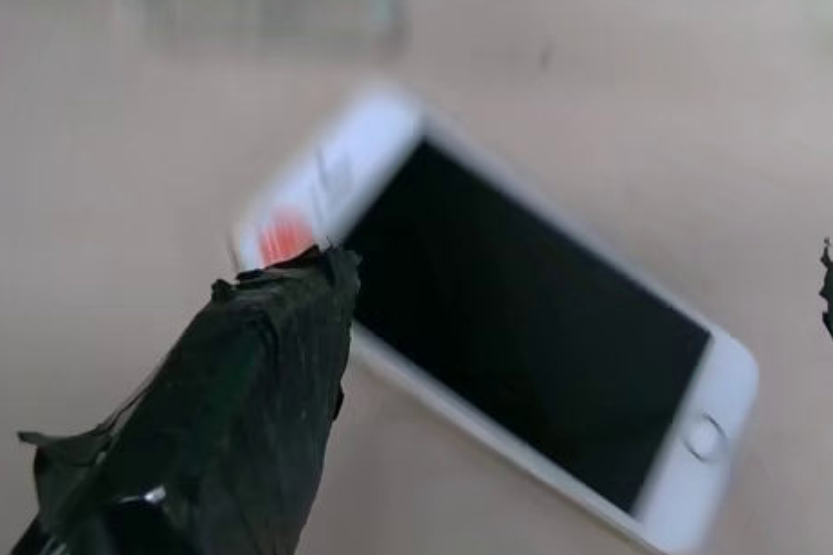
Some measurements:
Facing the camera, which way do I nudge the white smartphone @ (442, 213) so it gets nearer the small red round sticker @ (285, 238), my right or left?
right

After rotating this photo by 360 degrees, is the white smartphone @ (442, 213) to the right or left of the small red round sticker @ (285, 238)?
right

